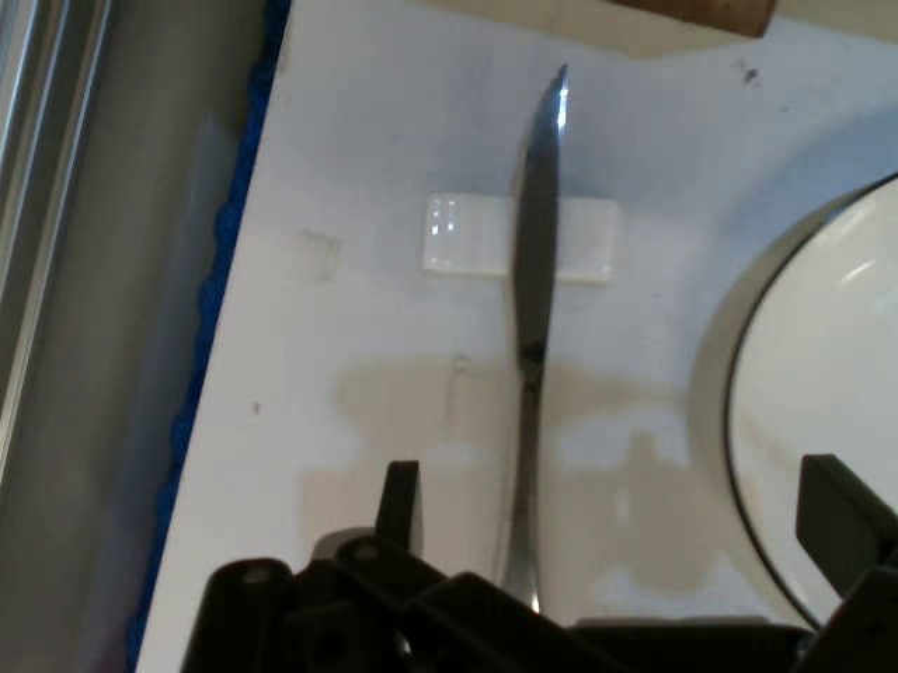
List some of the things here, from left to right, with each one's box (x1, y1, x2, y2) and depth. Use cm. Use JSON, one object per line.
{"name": "silver table knife", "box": [501, 66, 567, 611], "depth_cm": 32.0}
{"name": "white plate", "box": [727, 181, 898, 621], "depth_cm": 29.7}

